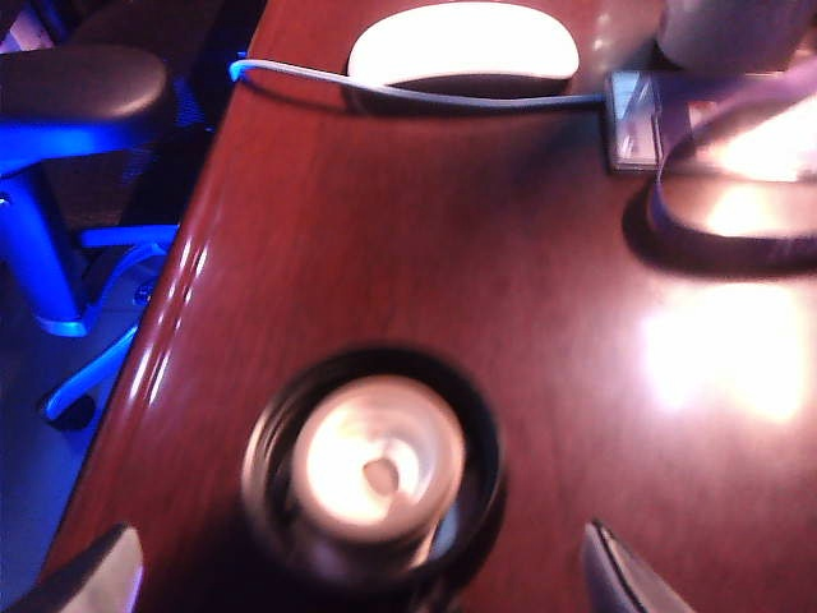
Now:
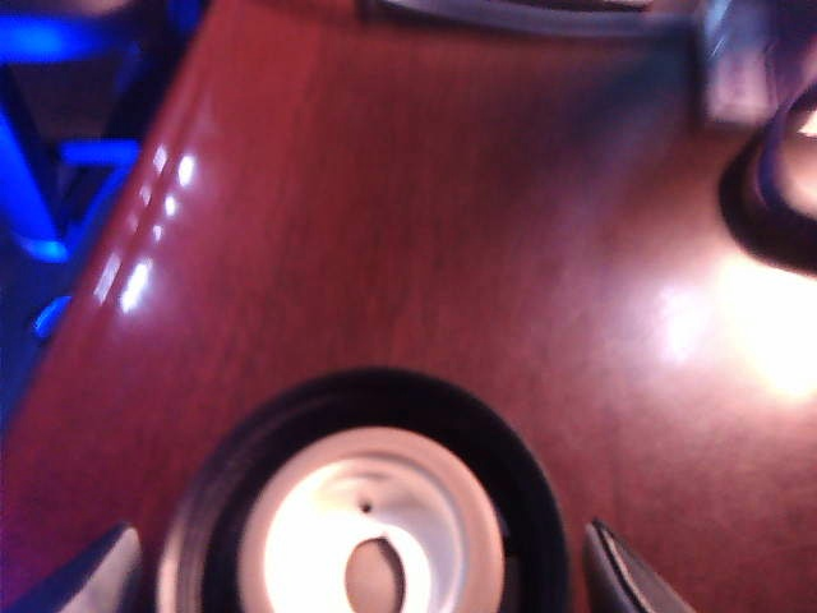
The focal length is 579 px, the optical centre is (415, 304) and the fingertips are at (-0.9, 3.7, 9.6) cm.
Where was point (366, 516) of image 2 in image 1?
[371, 444]
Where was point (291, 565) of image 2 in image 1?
[325, 470]
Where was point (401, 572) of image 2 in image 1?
[396, 472]
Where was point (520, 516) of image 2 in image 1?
[474, 439]
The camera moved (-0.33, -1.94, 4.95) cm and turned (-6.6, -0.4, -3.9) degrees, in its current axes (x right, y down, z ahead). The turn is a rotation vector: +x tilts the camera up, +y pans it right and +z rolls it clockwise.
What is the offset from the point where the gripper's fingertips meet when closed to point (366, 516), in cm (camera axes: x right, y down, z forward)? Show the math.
Same point in image 1: (371, 444)
Lens distortion: small
Without the rotation = (371, 444) rotated by (6.6, 0.4, 3.9) degrees = (369, 372)
Disparity in y = 372 - 516 = -144 px
Pixels from centre = 372 - 304 = 68 px
Depth = (focal length * move down - pixels from centre * move ahead) / disparity = (579 * (-1.94) - 68 * 4.95) / (-144) = (-1123.26 - 336.6) / (-144) = -1459.86 / (-144) = 10.1 cm
Right of the camera = (x - centre x) * depth / focal length = (366 - 415) * 10.1 / 579 = -0.9 cm
Down from the camera = (y - centre y) * depth / focal length = (516 - 304) * 10.1 / 579 = 3.7 cm
From the fingertips = (right, down, depth) - fingertips = (-0.9, 3.7, 10.1) - (-0.9, 3.7, 9.6) = (0.0, 0.0, 0.5) cm
If I closed now, would that point be between the fingertips? yes
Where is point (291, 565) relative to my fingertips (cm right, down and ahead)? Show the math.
Same point in image 1: (325, 470)
Lens distortion: small
Without the rotation = (325, 470) rotated by (6.6, 0.4, 3.9) degrees = (323, 394)
Disparity in y = 394 - 565 = -171 px
Pixels from centre = 394 - 304 = 90 px
Depth = (focal length * move down - pixels from centre * move ahead) / disparity = (579 * (-1.94) - 90 * 4.95) / (-171) = (-1123.26 - 445.5) / (-171) = -1568.76 / (-171) = 9.2 cm
Right of the camera = (x - centre x) * depth / focal length = (291 - 415) * 9.2 / 579 = -2.0 cm
Down from the camera = (y - centre y) * depth / focal length = (565 - 304) * 9.2 / 579 = 4.1 cm
From the fingertips = (right, down, depth) - fingertips = (-2.0, 4.1, 9.2) - (-0.9, 3.7, 9.6) = (-1.1, 0.4, -0.4) cm
If I closed now, would that point be between the fingertips? yes
